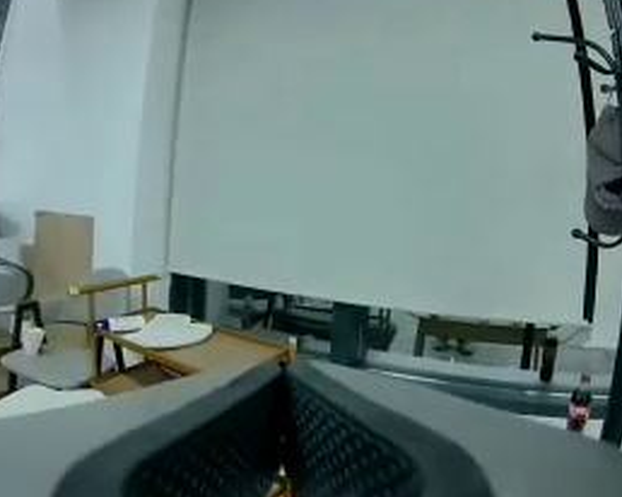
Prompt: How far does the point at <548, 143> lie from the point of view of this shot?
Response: approx. 1.009 m

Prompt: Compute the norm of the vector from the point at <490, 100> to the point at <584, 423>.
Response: approx. 1.024 m

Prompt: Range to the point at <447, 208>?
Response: approx. 1.164 m

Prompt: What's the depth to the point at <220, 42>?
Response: approx. 1.511 m

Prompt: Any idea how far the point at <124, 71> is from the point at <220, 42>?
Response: approx. 0.510 m

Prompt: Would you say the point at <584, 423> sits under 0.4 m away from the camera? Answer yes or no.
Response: no

